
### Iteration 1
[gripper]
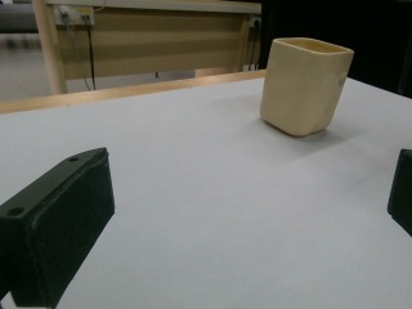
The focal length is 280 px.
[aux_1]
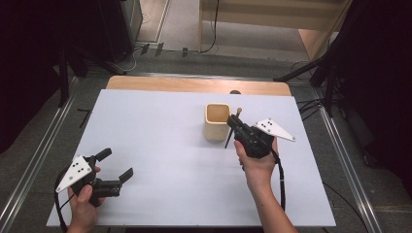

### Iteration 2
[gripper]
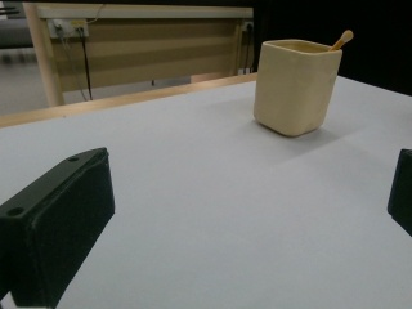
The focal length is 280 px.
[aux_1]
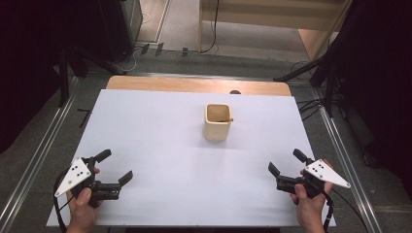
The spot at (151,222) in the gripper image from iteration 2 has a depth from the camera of 238 mm.
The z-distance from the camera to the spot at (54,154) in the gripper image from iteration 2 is 320 mm.
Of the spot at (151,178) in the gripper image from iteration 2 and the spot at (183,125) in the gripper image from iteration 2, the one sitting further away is the spot at (183,125) in the gripper image from iteration 2.
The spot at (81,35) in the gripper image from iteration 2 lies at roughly 1444 mm from the camera.
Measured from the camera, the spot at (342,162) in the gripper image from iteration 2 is 325 mm away.
